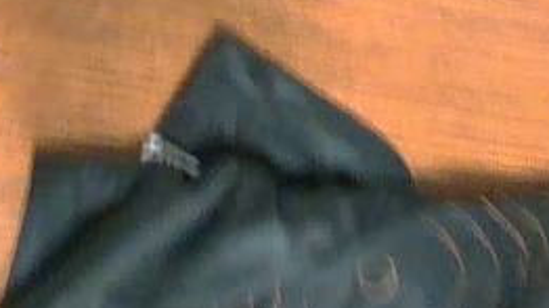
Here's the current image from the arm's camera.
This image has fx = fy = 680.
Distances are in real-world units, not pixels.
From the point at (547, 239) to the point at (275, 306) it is 0.13 meters.
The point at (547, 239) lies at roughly 0.32 meters from the camera.
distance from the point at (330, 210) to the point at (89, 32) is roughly 0.12 meters
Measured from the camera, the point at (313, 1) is 0.29 meters away.
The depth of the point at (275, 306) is 0.27 meters.
